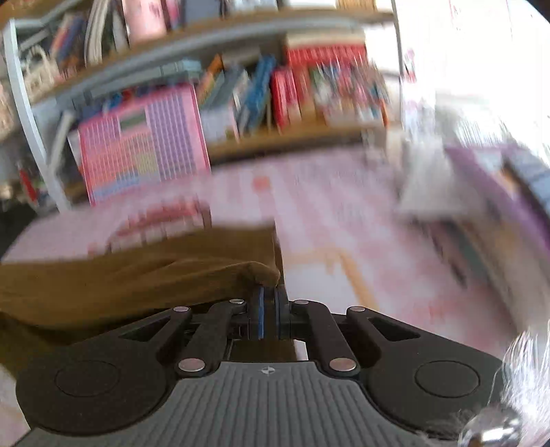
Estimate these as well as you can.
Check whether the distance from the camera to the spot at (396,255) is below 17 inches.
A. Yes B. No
A
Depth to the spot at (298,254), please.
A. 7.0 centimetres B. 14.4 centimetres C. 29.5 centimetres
C
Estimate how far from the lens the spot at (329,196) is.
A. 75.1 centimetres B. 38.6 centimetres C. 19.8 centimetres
B
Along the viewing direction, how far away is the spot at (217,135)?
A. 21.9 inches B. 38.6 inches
A
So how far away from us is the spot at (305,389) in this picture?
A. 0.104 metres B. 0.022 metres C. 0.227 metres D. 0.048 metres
D
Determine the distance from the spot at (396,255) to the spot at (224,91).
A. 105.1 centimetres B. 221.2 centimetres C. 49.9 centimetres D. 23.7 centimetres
C
